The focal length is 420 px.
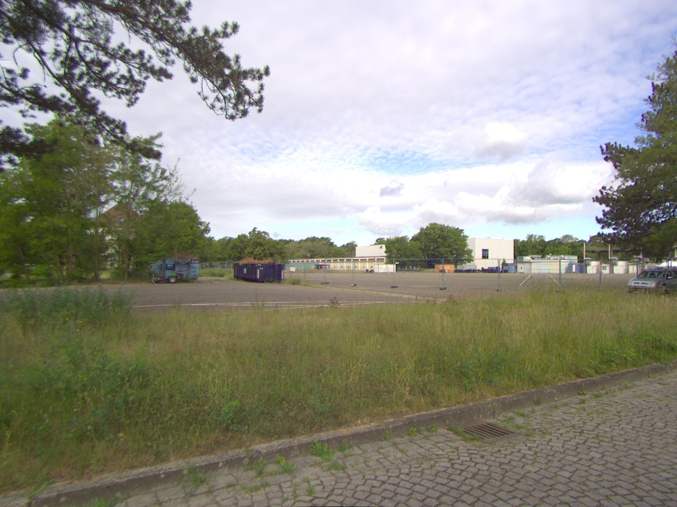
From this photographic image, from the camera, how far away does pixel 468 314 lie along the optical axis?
790 cm

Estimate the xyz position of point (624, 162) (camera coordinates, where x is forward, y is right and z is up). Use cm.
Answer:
(2339, 1615, 497)

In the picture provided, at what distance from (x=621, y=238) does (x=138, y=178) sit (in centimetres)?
3247

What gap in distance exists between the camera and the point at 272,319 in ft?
26.8

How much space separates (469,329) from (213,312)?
19.4 feet

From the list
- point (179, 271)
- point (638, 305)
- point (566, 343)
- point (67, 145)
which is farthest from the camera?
point (179, 271)

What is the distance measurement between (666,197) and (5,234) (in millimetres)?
39127

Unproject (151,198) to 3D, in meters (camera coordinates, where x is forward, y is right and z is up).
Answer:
(27.39, -12.23, 3.45)

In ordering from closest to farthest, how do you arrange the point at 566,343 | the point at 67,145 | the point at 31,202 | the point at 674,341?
the point at 566,343, the point at 674,341, the point at 31,202, the point at 67,145

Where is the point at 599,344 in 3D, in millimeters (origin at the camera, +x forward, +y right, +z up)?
(6775, 4285, -1448)

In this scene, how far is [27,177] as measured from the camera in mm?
24761

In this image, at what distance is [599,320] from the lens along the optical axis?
7.03m

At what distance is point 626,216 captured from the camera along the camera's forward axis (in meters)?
28.1

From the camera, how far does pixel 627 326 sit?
7701 mm

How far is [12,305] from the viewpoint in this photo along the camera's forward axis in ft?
21.1

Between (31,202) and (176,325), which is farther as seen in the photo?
(31,202)

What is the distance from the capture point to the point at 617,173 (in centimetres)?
2512

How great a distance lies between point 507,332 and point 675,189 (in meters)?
27.4

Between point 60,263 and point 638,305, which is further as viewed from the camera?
point 60,263

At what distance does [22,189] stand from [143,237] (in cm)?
636

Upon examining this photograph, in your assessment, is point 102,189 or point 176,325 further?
point 102,189

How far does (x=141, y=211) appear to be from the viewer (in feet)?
105

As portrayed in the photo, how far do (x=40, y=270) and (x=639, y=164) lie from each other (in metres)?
33.6
